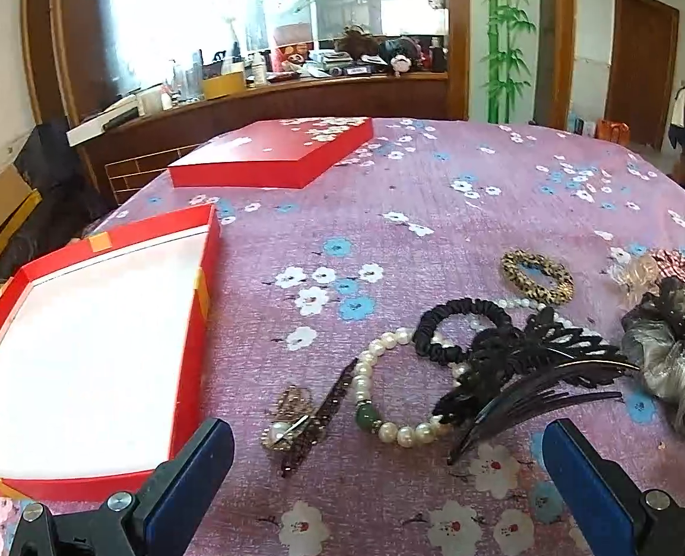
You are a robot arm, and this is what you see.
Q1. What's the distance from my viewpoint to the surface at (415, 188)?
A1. 39.1 cm or so.

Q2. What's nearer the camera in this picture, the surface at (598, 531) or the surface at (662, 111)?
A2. The surface at (598, 531), I think.

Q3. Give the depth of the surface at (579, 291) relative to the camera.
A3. Its depth is about 22.8 cm.

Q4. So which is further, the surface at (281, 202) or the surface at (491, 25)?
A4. The surface at (491, 25).

